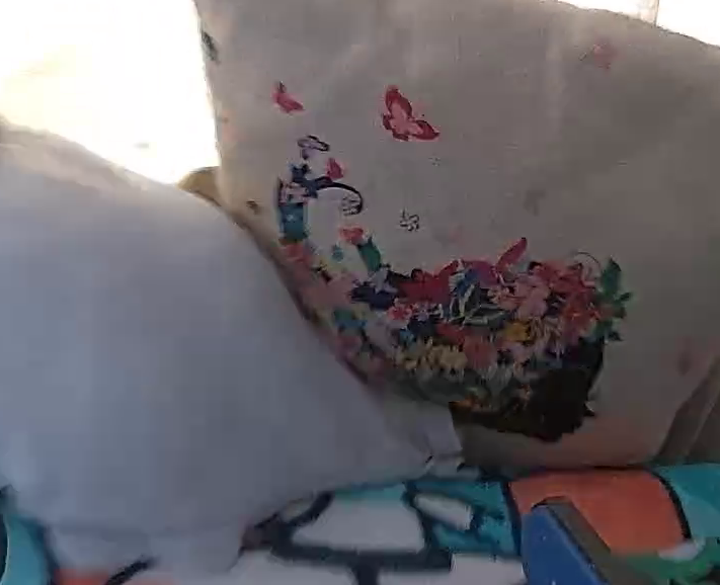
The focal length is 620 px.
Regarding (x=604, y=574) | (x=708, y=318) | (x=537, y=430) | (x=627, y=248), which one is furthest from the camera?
(x=537, y=430)

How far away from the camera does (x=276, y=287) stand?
1.073ft

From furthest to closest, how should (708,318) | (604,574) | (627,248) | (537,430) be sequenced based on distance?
(537,430), (708,318), (627,248), (604,574)

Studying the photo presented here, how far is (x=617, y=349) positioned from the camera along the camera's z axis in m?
0.32

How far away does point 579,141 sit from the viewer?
269mm

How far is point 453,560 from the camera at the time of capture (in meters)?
0.33

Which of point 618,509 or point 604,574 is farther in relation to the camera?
point 618,509

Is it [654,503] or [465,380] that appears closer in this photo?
[465,380]

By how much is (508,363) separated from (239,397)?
0.14m

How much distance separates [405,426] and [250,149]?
189 millimetres

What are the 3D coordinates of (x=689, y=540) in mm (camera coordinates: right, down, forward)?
(226, 159, 349)

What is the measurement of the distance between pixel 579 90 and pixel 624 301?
11.0 centimetres

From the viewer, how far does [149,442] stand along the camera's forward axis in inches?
10.89

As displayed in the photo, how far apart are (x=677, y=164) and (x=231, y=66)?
22.0 centimetres

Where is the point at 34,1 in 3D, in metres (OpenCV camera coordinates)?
(-0.194, -0.185, 0.316)

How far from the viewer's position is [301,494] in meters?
0.34

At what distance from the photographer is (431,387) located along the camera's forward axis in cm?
35.2

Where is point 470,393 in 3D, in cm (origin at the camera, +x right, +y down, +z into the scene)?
(6.3, 5.6, 34.6)

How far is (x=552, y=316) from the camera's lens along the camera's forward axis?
0.31 m

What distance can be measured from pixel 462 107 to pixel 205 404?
7.20 inches

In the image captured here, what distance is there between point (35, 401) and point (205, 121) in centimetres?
20.0

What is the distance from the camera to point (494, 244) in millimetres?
290

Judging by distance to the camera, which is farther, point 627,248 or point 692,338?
point 692,338
